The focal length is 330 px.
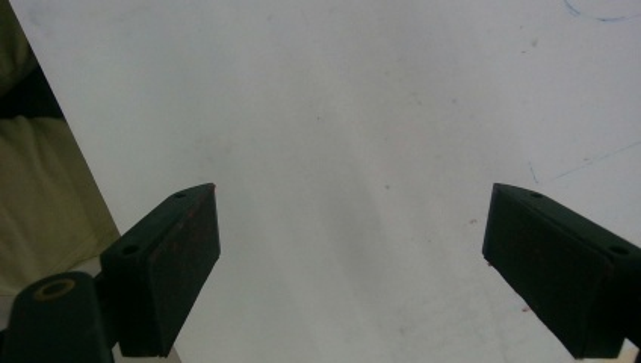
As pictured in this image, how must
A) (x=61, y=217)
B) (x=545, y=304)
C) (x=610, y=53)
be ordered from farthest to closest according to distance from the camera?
(x=61, y=217) > (x=610, y=53) > (x=545, y=304)

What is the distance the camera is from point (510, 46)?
0.630 ft

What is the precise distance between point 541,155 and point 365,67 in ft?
0.390

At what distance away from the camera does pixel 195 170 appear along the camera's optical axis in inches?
7.89

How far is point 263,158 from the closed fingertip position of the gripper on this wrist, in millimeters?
99

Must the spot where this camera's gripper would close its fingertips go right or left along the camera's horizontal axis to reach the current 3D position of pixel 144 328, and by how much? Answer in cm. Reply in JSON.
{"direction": "left", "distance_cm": 4.4}

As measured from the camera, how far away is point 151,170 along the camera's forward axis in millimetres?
201

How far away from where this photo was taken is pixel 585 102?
0.194 meters

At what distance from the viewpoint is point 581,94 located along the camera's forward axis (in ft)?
0.635

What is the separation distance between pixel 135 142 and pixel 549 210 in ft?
0.687

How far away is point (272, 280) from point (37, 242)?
0.264 metres

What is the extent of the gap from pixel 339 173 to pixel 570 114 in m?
0.142

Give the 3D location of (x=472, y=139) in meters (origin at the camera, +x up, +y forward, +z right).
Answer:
(0.024, 0.197, 0.091)

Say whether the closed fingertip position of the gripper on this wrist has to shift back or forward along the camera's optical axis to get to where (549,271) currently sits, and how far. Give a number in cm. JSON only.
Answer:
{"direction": "back", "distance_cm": 3.9}

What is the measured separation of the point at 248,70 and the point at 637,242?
258 mm

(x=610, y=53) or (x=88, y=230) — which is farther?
(x=88, y=230)

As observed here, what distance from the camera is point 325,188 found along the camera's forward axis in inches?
7.88

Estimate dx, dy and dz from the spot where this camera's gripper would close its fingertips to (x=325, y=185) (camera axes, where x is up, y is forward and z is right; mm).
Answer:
(4, 88, -5)

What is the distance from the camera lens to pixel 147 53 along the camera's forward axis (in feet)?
0.640

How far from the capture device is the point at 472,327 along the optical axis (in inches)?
8.09

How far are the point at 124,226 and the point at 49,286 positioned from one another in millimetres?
162

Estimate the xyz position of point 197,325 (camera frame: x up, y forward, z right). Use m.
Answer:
(-0.093, 0.209, -0.078)

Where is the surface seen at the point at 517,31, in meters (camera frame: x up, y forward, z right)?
(0.088, 0.191, 0.116)

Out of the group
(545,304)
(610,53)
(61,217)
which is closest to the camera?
(545,304)

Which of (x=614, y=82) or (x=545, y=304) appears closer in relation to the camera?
(x=545, y=304)

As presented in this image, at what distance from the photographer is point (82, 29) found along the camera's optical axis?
0.194m
